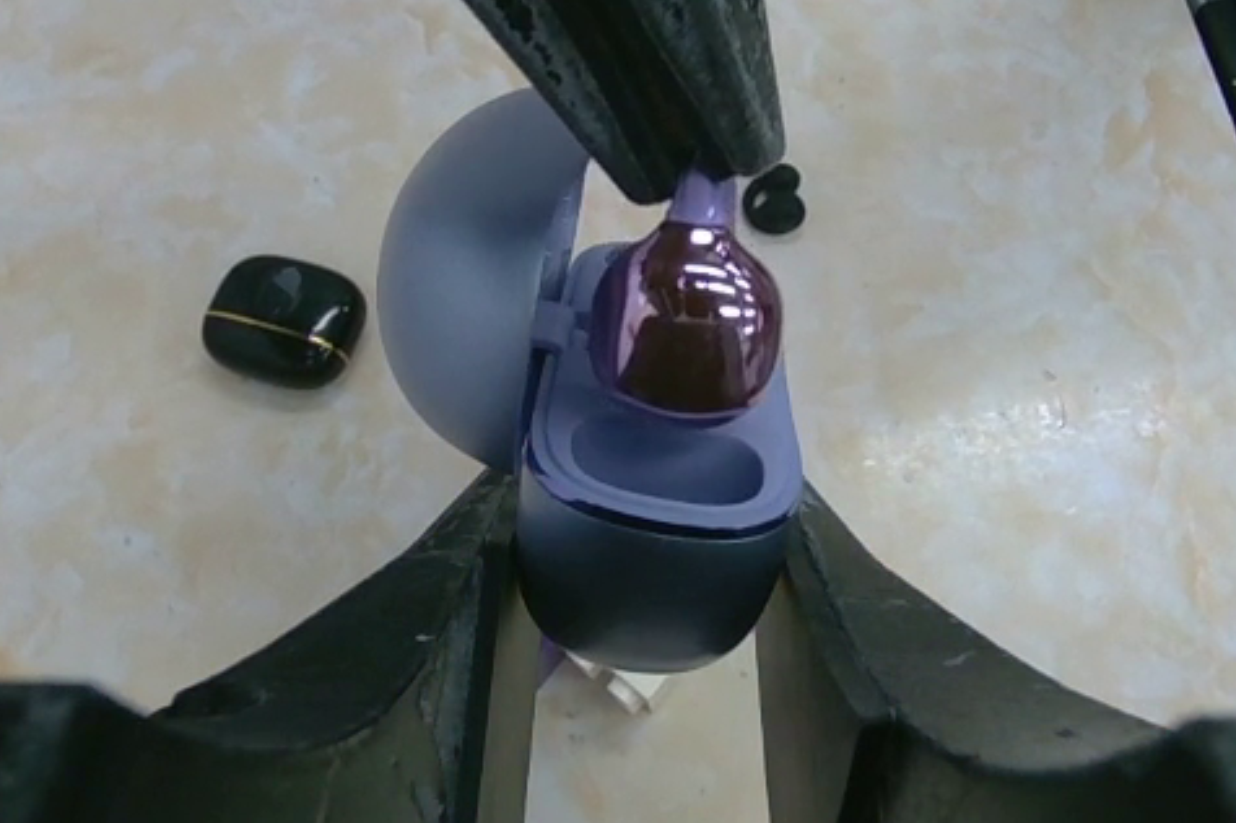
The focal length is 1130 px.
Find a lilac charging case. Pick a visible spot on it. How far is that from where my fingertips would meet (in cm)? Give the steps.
Where the fingertips would meet: at (644, 496), depth ≈ 14.9 cm
Lilac charging case: at (660, 499), depth ≈ 10.4 cm
Forward = object depth - fingertip depth = 10.4 - 14.9 = -4.5 cm
Right of the fingertips ≈ 0.2 cm
Down from the fingertips ≈ -0.6 cm
Distance = sqrt(forward^2 + right^2 + down^2) = sqrt((-4.5)^2 + 0.2^2 + (-0.6)^2) = 4.5 cm
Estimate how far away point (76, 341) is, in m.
0.408
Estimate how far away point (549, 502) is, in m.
0.101
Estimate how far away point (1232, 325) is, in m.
0.387
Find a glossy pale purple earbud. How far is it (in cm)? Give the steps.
Pixel: (684, 336)
Edges: (667, 413), (720, 183)
Span in pixels = sqrt((720 - 667)^2 + (413 - 183)^2) = 236 px
Real span ≈ 2.1 cm
Distance = focal length * real span / span in pixels = 1130 * 2.1 / 236 = 10.1 cm
